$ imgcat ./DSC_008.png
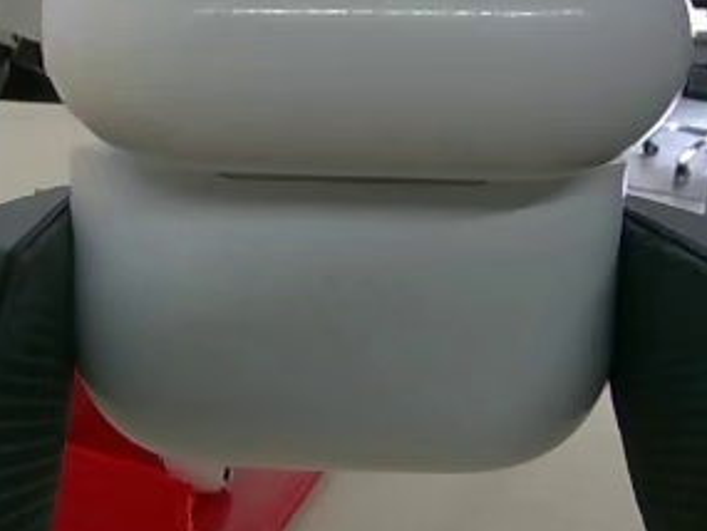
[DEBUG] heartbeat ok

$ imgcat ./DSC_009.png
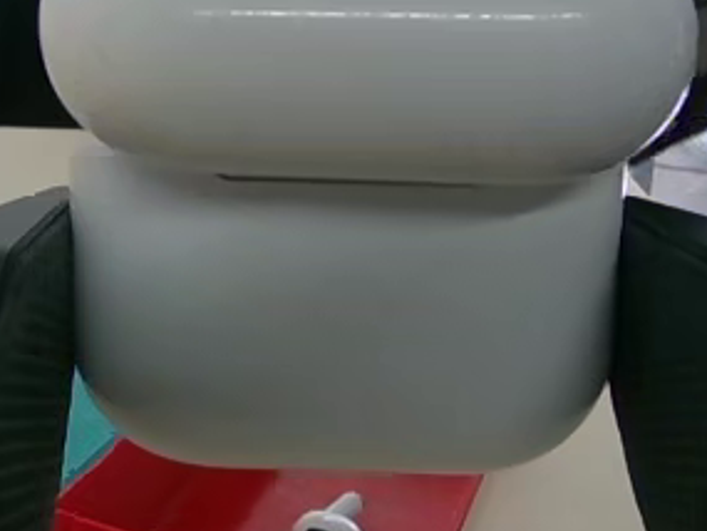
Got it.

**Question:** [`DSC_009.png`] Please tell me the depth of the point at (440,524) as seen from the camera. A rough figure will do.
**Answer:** 31 centimetres

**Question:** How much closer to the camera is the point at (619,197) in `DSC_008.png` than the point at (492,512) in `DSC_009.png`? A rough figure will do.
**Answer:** 24 centimetres

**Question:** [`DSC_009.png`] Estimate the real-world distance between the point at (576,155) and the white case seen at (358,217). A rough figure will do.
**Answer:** 2 centimetres

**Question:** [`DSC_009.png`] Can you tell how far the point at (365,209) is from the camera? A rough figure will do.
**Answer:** 9 centimetres

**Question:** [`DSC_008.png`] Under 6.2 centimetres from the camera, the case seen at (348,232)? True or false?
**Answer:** False

